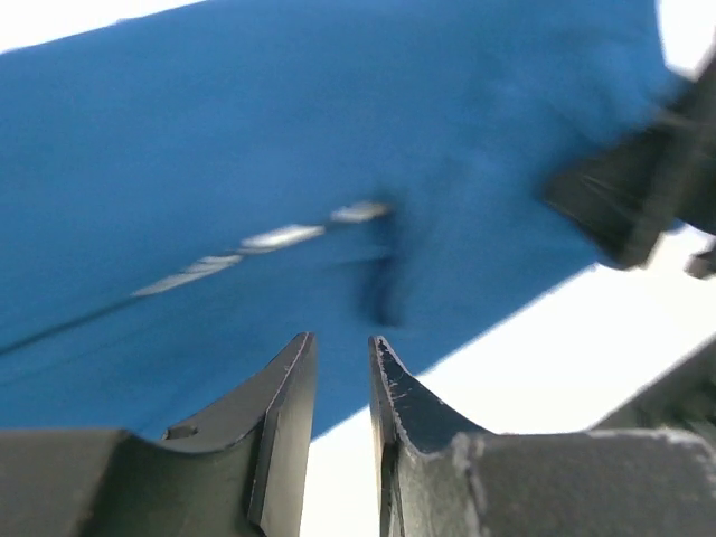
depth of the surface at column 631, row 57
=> 0.260 metres
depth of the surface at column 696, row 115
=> 0.154 metres
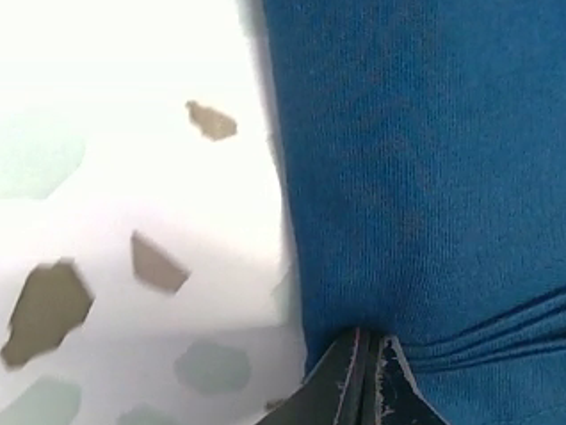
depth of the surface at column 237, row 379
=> 0.145 metres
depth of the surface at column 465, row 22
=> 0.134 metres
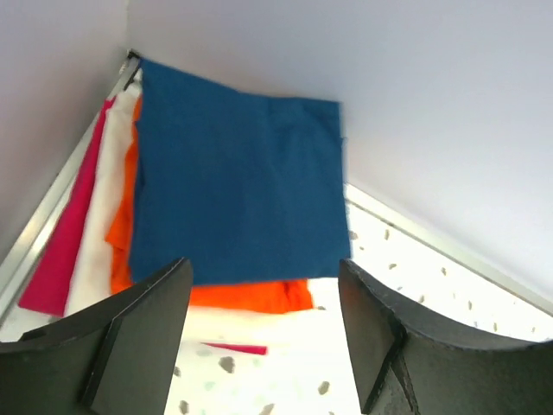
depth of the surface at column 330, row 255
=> 0.346 metres
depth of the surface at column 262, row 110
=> 0.358 metres
